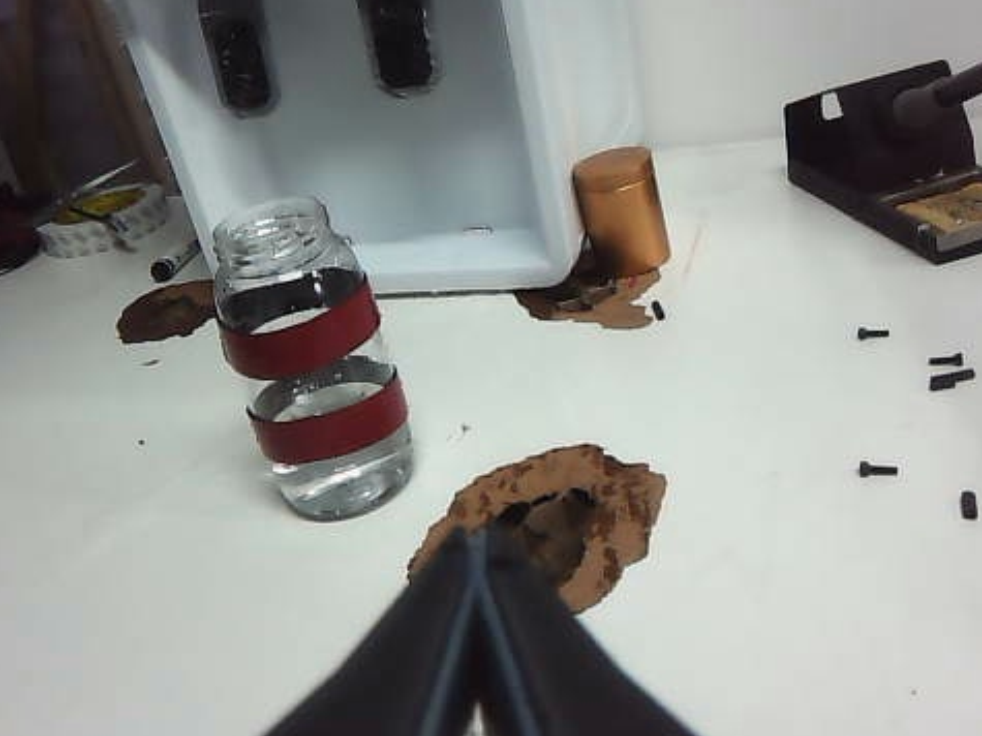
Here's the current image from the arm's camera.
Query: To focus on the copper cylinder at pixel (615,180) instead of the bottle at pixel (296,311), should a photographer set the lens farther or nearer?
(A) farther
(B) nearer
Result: (A)
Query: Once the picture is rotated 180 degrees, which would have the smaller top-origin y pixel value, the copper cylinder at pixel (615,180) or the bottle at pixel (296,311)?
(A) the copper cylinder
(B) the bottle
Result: (B)
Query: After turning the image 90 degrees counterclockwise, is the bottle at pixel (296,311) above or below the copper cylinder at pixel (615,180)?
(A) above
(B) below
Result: (B)
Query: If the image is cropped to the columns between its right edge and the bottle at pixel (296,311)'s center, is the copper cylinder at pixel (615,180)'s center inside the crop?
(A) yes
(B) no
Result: (A)
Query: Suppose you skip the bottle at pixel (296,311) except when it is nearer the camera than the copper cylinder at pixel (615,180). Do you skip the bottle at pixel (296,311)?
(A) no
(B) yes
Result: (A)
